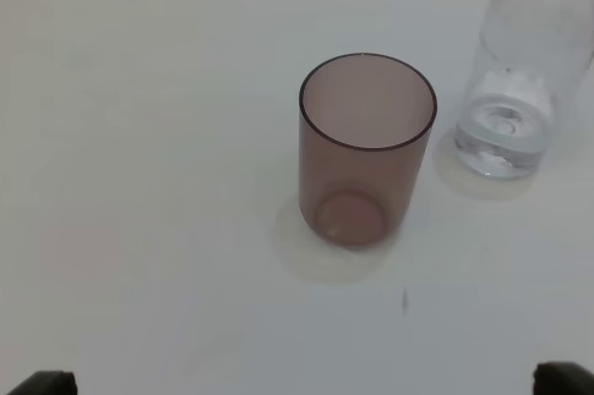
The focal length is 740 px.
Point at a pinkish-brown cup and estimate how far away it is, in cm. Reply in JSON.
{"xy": [366, 152], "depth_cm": 33.7}
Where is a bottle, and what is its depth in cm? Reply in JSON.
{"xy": [530, 48], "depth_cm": 39.1}
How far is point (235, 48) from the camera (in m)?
0.531
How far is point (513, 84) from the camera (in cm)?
40.8
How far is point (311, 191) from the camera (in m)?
0.389
